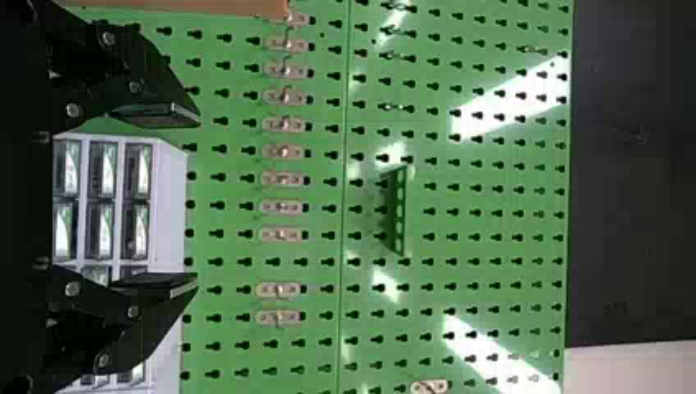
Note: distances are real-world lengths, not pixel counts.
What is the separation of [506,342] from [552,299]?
15.0cm

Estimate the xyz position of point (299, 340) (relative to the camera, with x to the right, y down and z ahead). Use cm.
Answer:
(-10.3, 28.9, 72.7)

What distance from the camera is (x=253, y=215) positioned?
696 millimetres

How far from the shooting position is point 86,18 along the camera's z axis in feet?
2.126

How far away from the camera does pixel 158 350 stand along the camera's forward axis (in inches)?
21.07

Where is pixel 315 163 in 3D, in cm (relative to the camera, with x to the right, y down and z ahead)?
(-6.9, -7.5, 72.3)

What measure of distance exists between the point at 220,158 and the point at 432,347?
1.944ft

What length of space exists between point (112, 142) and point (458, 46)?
2.291 ft

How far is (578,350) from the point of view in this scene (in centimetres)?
98.0

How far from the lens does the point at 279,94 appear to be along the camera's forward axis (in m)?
0.714

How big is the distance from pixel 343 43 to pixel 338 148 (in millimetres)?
222

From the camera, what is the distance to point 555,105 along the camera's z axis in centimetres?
83.1

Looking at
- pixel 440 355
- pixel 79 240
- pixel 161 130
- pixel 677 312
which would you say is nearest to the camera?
pixel 79 240

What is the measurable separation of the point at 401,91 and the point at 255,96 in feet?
1.005

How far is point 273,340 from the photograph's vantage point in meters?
0.720

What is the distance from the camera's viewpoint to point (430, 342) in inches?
30.07

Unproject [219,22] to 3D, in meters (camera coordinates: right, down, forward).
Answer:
(-0.258, -0.353, 0.695)

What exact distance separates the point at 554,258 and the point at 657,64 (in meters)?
0.651

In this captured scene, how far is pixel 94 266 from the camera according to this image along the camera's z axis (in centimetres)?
48.9

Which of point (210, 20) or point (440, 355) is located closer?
point (210, 20)

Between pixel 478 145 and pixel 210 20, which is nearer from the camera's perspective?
pixel 210 20

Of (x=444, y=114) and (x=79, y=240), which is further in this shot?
(x=444, y=114)

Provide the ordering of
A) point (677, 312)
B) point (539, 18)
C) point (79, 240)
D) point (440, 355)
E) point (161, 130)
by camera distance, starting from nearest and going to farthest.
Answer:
1. point (79, 240)
2. point (161, 130)
3. point (440, 355)
4. point (539, 18)
5. point (677, 312)
